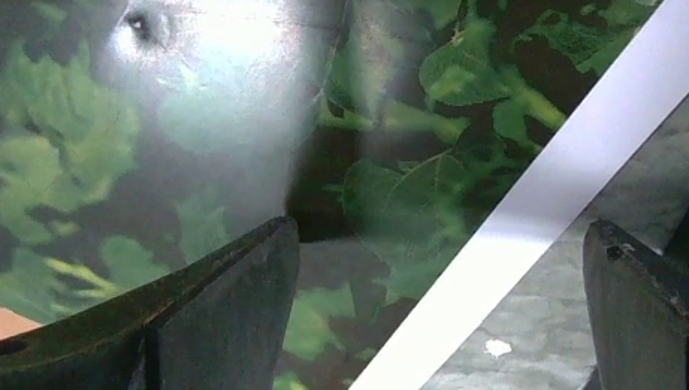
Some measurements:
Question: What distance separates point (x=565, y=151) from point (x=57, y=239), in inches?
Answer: About 5.0 in.

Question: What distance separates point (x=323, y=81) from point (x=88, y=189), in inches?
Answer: About 2.6 in.

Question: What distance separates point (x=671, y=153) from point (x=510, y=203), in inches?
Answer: About 1.4 in.

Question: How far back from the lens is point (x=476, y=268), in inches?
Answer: About 6.1 in.

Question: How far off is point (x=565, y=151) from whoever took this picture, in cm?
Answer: About 13.2 cm.

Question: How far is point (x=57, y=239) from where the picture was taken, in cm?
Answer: About 17.6 cm.

